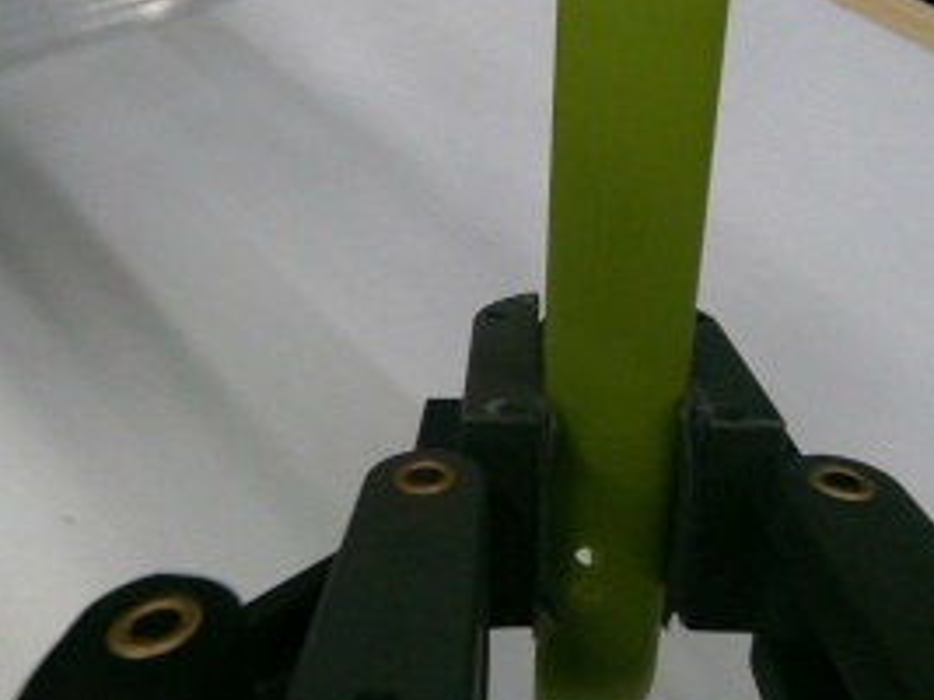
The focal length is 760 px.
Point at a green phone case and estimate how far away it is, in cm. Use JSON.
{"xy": [631, 232], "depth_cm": 7.2}
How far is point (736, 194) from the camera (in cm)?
25.5
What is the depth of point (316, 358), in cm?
19.3
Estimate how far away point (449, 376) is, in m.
0.19
